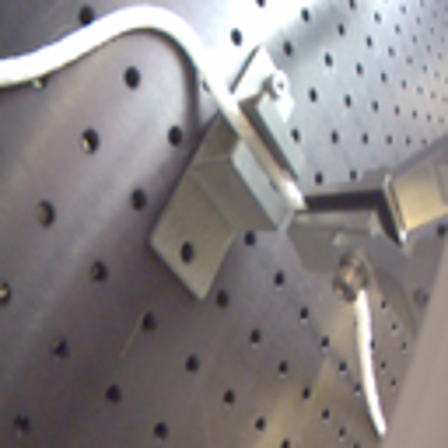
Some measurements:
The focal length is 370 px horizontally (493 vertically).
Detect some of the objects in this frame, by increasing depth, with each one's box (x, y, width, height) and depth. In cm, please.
white cable: [0, 7, 304, 203]; 10.0 cm
metal angle bracket: [150, 49, 154, 249]; 13.9 cm

